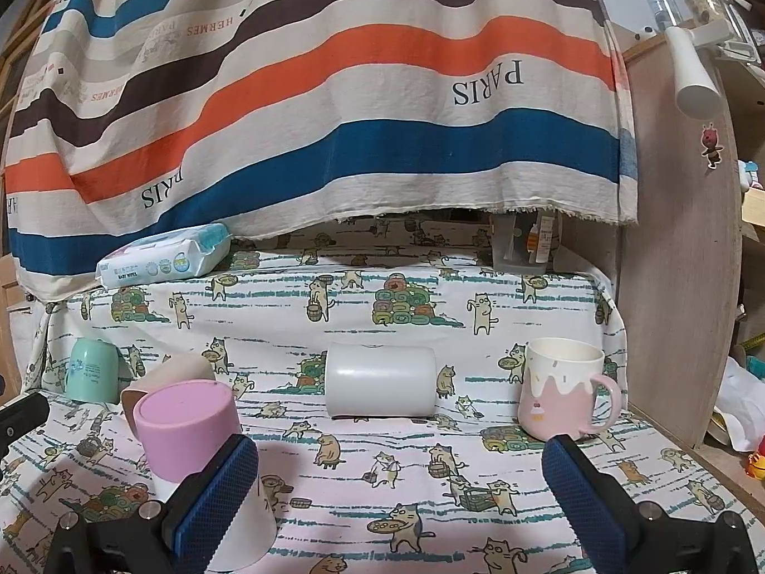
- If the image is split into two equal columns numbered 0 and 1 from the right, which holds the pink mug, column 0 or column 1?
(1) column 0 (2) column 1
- (1) column 0
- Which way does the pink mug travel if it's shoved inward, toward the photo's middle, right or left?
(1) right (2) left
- (2) left
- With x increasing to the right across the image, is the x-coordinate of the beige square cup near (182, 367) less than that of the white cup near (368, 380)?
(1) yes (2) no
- (1) yes
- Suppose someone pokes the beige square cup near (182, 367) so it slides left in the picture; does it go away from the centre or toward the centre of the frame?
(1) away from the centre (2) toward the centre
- (1) away from the centre
